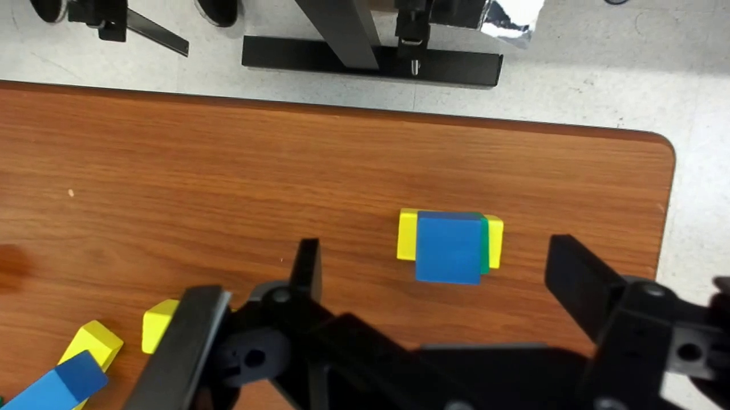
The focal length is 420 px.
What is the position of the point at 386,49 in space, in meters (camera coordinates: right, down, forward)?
(0.050, -0.366, 0.977)

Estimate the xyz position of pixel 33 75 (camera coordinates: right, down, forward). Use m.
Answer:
(-0.873, -0.345, 1.103)

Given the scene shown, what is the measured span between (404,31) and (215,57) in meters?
0.89

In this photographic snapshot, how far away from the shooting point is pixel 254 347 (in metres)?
0.11

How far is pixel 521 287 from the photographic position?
273mm

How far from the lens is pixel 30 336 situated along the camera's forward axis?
322mm

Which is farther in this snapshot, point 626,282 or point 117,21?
point 117,21

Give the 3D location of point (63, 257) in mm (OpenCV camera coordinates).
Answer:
(-224, 38, 311)

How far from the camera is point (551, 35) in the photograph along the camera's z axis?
94.9 centimetres

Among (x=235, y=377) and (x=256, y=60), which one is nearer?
(x=235, y=377)

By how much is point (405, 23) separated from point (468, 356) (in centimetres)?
24.1

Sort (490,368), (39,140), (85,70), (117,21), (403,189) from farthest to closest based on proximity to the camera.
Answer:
(85,70) → (117,21) → (39,140) → (403,189) → (490,368)

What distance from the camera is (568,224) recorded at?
266mm

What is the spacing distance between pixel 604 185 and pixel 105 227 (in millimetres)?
341

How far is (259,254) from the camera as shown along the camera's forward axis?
29.1 centimetres

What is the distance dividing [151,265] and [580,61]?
38.79 inches

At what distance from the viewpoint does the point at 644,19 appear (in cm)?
92.1

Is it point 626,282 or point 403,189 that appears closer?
point 626,282

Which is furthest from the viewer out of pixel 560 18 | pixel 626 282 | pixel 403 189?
pixel 560 18

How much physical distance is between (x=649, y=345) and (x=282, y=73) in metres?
1.04

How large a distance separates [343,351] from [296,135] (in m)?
0.21

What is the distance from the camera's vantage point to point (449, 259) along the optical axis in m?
0.21

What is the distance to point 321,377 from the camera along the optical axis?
0.10 m
